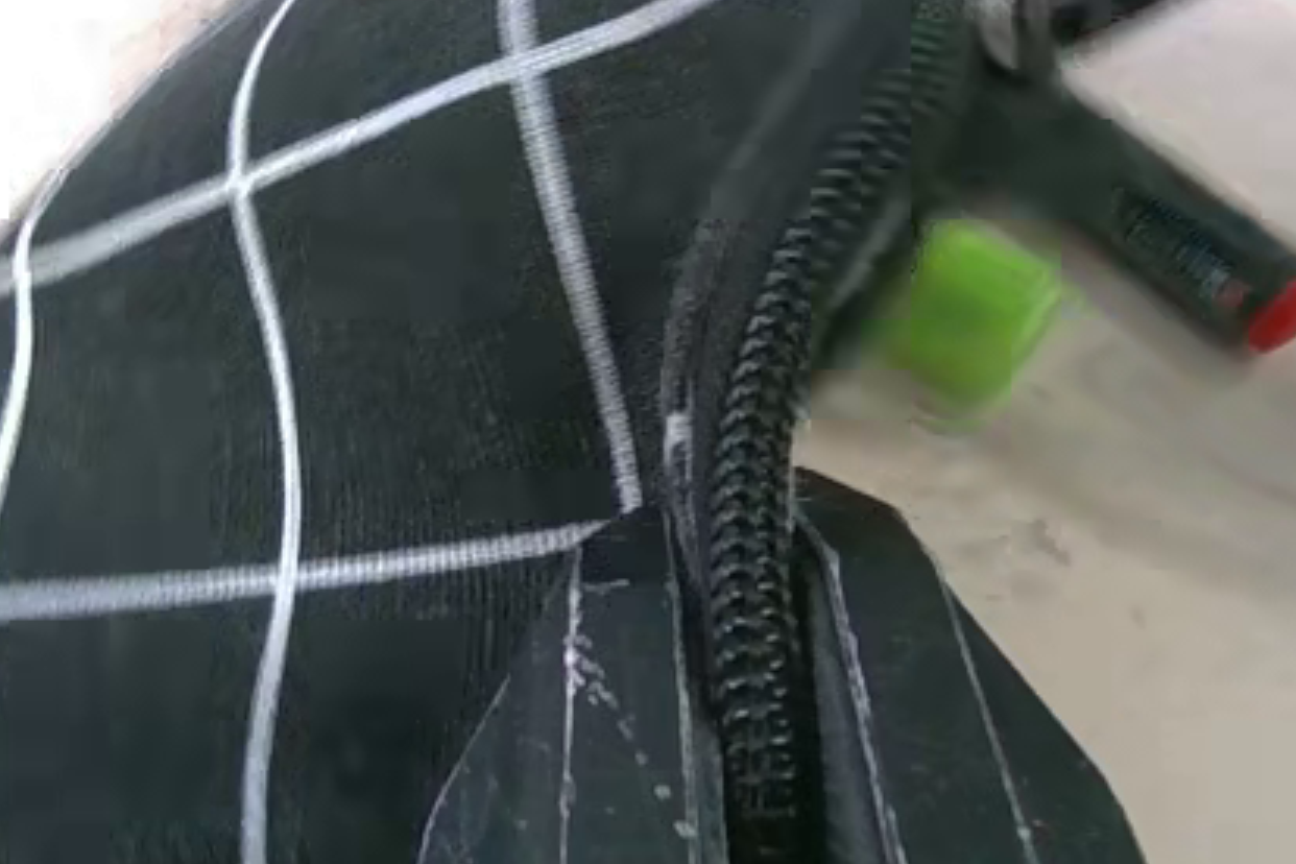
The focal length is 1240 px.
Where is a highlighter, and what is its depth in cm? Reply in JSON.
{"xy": [978, 308], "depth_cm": 18.1}
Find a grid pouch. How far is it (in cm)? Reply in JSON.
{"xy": [333, 314], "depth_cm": 12.5}
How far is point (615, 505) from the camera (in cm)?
10.6
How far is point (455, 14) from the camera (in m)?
0.131
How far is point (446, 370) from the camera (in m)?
0.117
